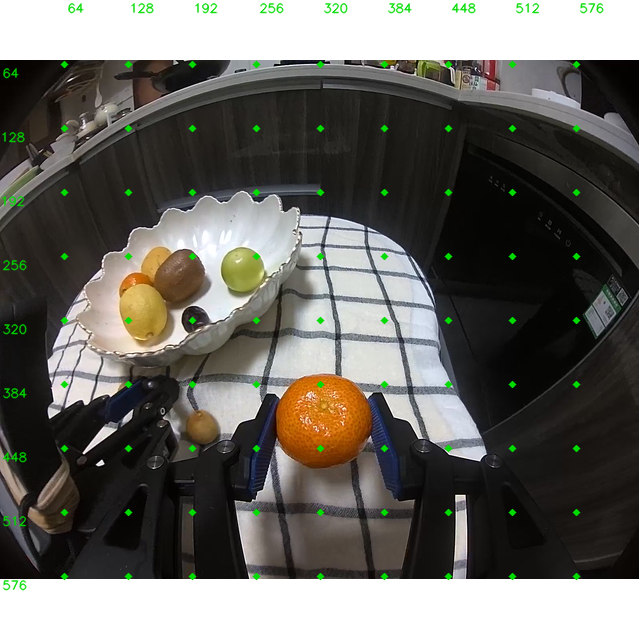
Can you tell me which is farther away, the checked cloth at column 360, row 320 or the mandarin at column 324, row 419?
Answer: the checked cloth
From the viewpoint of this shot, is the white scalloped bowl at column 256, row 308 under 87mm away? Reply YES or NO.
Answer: NO
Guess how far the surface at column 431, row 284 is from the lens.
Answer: around 799mm
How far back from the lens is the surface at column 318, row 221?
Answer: around 381mm
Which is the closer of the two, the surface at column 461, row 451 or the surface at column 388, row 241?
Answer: the surface at column 461, row 451
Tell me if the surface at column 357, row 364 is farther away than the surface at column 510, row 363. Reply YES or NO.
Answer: NO
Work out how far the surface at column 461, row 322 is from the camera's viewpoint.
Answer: around 656mm
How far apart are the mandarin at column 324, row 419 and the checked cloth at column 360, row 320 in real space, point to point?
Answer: around 169mm
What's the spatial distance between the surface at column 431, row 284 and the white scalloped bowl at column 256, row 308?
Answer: around 765mm
